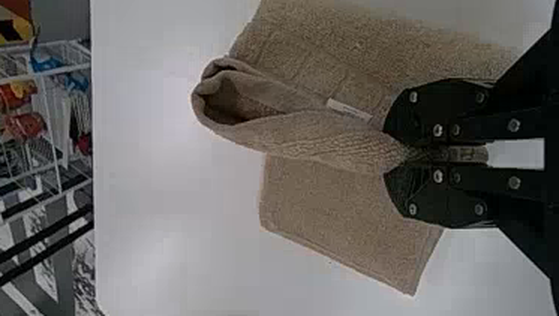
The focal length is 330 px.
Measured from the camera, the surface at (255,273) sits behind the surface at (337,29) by 7.8 inches.
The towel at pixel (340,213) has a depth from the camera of 13.1 inches.
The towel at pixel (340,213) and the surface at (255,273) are 7.5 inches apart.
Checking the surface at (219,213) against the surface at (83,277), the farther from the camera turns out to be the surface at (83,277).
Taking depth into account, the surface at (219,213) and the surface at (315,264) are 5.6 inches apart.
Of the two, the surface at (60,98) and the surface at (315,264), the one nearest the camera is the surface at (315,264).
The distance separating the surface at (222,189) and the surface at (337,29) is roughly 9.7 inches.
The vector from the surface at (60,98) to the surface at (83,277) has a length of 79.2 inches.
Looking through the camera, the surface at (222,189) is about 16.5 inches away.
